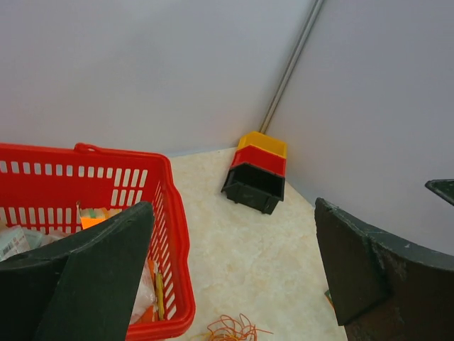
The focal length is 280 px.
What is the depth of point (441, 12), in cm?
66.2
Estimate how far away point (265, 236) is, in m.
0.780
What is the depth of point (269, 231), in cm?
80.3
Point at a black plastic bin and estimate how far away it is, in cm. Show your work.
Pixel: (248, 187)
Edge pixels: (227, 177), (283, 199)
Span in the image = √((283 - 227)² + (199 - 177)²) = 60 px
Real span ≈ 18.7 cm
Depth = focal length · real span / span in the image = 280 · 18.7 / 60 = 87.3 cm
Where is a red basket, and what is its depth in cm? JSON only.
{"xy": [43, 180], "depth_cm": 47.3}
